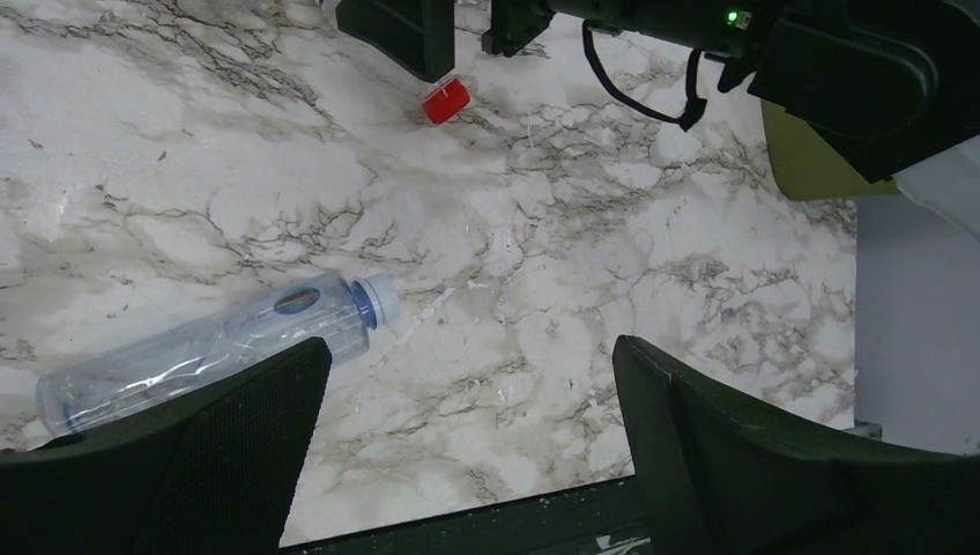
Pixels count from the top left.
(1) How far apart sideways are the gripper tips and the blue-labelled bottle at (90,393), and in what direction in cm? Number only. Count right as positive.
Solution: -19.3
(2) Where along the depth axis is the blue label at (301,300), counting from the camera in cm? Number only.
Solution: 32.1
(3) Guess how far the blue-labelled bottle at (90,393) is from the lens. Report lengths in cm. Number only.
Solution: 24.6
